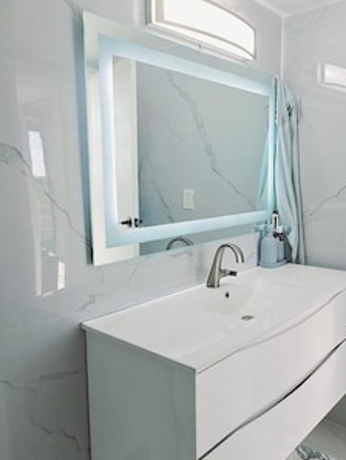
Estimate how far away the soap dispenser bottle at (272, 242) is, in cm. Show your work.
Endpoints: (273, 211), (273, 267)
Physical span ≈ 27.0 cm
Span in the image = 267 - 211 = 56 px
Focal length ≈ 430 px
Distance = focal length · physical span / span in the image = 430 · 27.0 / 56 = 207.3 cm
